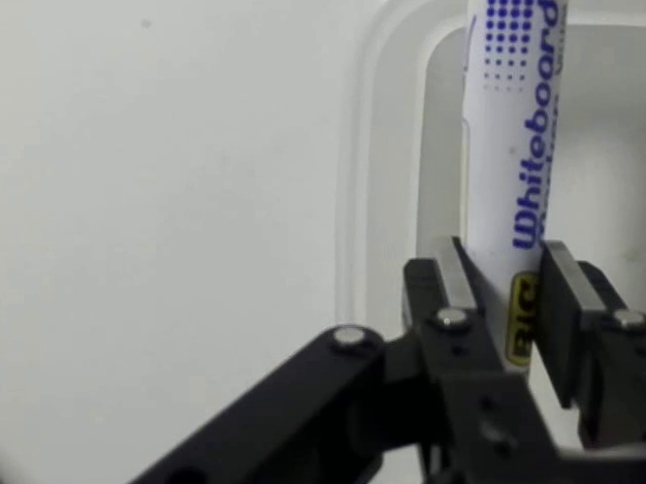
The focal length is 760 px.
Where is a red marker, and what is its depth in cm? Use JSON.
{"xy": [517, 139], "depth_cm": 15.0}
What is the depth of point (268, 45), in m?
0.233
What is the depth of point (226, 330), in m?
0.266
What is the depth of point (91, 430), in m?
0.288
